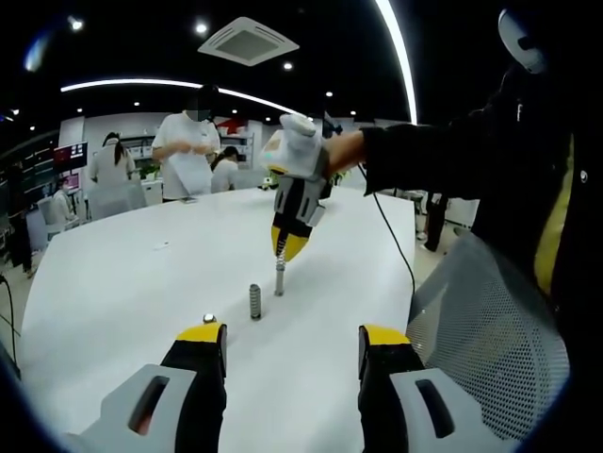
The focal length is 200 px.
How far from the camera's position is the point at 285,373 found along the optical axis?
7.46 inches

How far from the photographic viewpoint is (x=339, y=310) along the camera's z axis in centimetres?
30.1

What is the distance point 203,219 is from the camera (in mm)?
700

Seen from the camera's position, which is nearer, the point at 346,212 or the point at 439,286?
the point at 439,286

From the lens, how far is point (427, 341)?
0.218m

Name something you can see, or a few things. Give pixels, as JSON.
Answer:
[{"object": "mesh chair", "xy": [490, 321]}]

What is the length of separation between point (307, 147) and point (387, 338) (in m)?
0.206

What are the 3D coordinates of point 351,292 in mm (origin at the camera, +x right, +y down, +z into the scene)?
(101, 105, 349)

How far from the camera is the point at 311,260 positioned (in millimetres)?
459

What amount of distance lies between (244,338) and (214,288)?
5.11 inches

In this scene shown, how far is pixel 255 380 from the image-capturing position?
0.575 feet

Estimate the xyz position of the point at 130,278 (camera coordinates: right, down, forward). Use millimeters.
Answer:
(-349, 92, 302)

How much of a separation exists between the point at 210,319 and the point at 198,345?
0.128 m

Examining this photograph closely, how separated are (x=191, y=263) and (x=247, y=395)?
322 mm

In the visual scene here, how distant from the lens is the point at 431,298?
0.284 metres

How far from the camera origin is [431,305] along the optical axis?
27.3 centimetres

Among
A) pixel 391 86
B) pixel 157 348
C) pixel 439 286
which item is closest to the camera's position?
pixel 157 348

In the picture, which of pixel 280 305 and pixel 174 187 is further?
pixel 174 187
